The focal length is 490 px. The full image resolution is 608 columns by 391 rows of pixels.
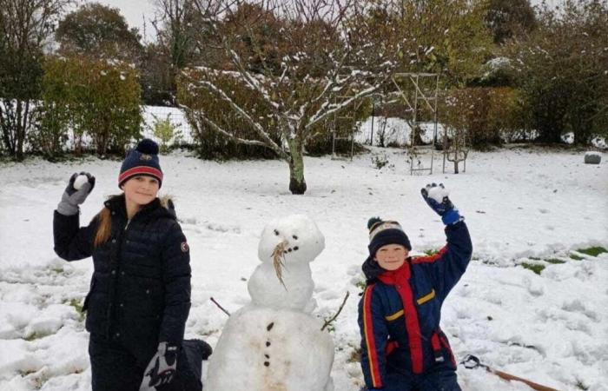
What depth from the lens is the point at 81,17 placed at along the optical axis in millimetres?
24391

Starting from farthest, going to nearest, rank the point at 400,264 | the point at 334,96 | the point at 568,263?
the point at 334,96 → the point at 568,263 → the point at 400,264

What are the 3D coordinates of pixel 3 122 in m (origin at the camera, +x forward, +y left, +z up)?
(9.81, 6.06, 1.48)

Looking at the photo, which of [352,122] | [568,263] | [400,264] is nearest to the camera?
[400,264]

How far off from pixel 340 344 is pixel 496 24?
28458mm

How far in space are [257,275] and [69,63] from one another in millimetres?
9875

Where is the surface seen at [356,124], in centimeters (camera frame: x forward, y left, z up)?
(1512, -163, 220)

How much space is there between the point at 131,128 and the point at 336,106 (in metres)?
5.26

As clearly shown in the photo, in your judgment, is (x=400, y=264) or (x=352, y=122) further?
(x=352, y=122)

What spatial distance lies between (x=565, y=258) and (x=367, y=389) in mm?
3651

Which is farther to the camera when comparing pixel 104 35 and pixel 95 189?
pixel 104 35

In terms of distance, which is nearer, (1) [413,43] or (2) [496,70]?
(1) [413,43]

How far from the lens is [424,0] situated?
524 inches

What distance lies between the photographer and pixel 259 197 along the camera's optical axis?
805cm

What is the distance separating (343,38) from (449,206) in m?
7.23

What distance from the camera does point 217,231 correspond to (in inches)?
232

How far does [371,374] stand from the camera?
234 cm

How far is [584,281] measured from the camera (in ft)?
14.6

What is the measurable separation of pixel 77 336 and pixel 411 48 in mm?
7720

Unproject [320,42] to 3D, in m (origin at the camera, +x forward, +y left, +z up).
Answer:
(8.04, -0.27, 2.53)

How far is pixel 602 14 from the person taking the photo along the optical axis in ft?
32.6

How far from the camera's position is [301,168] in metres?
8.38

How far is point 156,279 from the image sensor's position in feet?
7.56
